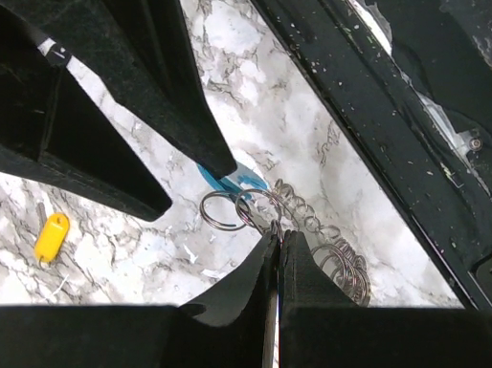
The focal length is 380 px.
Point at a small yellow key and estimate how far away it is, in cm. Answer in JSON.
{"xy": [55, 227], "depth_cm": 35.1}
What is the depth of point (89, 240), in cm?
35.2
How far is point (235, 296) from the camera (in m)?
0.083
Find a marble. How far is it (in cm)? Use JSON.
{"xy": [118, 258], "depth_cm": 34.9}
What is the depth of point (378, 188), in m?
0.326
